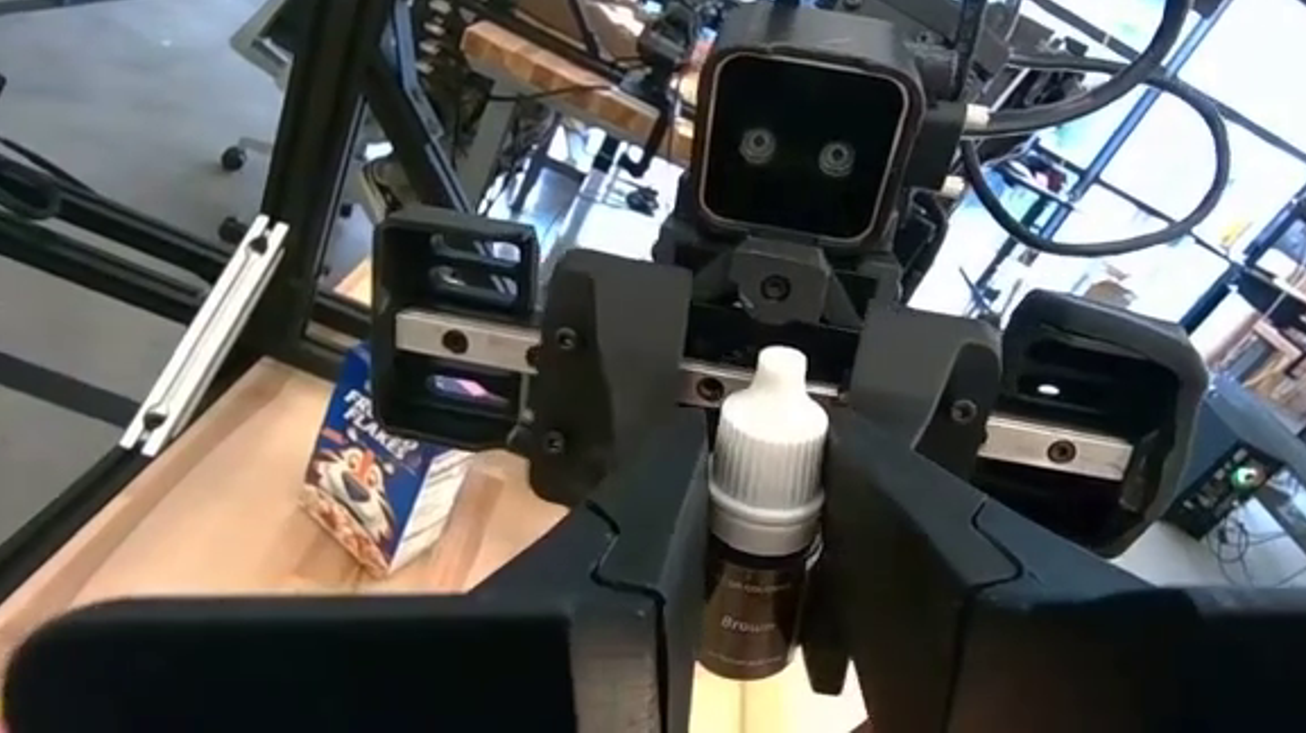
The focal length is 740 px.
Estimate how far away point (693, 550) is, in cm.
8.3
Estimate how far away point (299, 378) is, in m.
0.509
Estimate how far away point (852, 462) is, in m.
0.088
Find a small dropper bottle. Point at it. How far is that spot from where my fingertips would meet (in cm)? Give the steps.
Where the fingertips would meet: at (780, 446), depth ≈ 10.9 cm
Small dropper bottle: at (763, 550), depth ≈ 9.4 cm
Forward = object depth - fingertip depth = 9.4 - 10.9 = -1.5 cm
Right of the fingertips ≈ -0.3 cm
Down from the fingertips ≈ 1.1 cm
Total distance = √(forward² + right² + down²) = √((-1.5)² + (-0.3)² + 1.1²) = 1.9 cm
